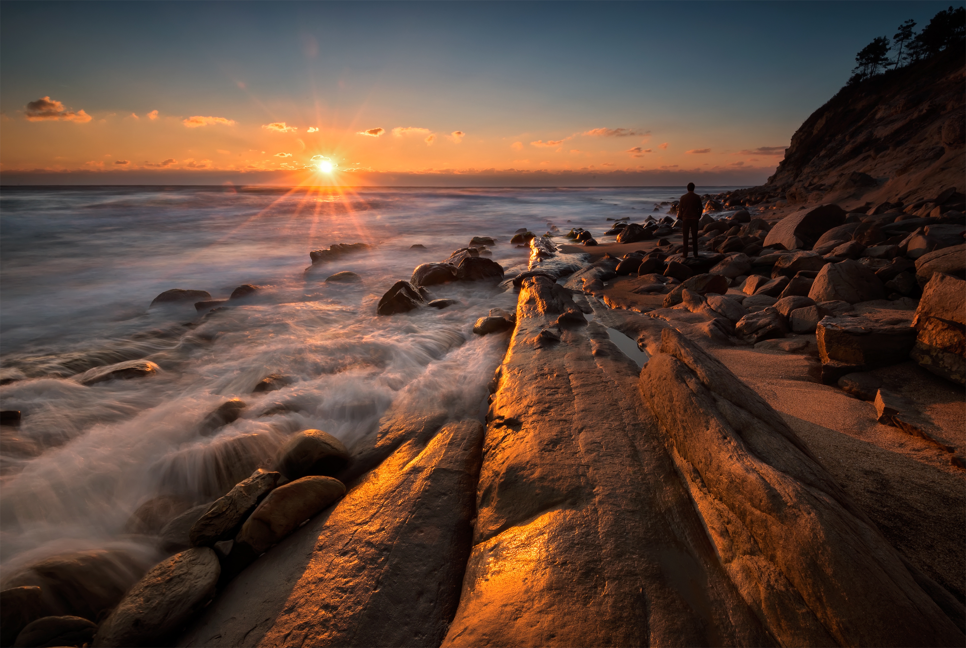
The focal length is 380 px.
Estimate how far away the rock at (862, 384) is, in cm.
319.7
